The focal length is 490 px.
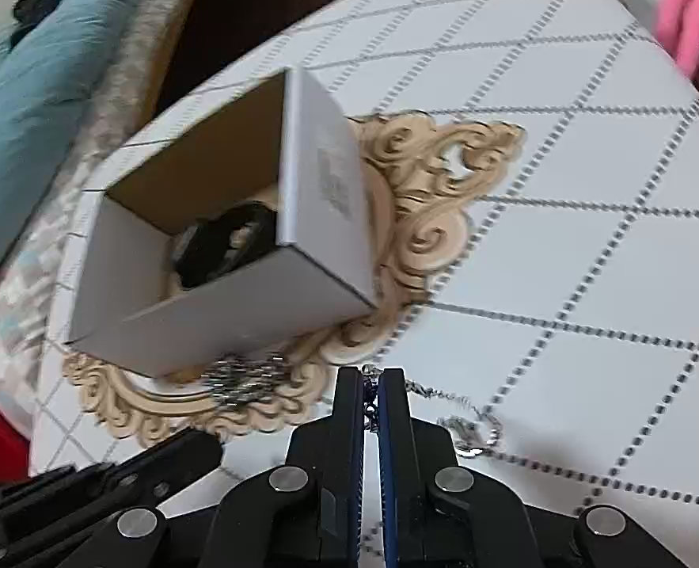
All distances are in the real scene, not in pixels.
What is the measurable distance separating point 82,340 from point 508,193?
239 millimetres

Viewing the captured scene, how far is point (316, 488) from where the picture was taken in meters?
0.075

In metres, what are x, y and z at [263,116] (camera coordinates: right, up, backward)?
(-0.050, 0.095, -0.264)

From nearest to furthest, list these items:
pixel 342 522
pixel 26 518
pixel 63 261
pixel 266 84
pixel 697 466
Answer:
pixel 342 522 → pixel 697 466 → pixel 26 518 → pixel 266 84 → pixel 63 261

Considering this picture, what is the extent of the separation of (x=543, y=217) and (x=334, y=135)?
0.374ft

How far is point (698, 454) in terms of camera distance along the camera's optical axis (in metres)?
0.133

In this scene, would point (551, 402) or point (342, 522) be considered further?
point (551, 402)

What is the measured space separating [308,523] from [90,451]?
32.0cm

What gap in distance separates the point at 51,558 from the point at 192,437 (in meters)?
0.084

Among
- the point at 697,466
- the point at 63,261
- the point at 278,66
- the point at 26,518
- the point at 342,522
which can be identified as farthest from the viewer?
the point at 63,261

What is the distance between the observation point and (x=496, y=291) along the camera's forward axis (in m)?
0.203

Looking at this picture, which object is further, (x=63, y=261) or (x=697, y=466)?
(x=63, y=261)

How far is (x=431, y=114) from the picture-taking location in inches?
10.41

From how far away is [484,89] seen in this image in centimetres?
25.1

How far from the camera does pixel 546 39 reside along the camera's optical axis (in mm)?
242

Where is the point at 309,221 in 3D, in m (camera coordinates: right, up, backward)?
(-0.016, 0.025, -0.194)

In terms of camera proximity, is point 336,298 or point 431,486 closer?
point 431,486

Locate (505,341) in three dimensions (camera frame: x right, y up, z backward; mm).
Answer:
(64, -24, -193)

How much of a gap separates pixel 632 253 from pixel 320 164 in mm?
143

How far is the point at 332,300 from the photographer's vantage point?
0.219 metres

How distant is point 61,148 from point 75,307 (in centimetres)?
42.4

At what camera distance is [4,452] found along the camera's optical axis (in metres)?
0.527

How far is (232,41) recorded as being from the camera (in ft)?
4.909
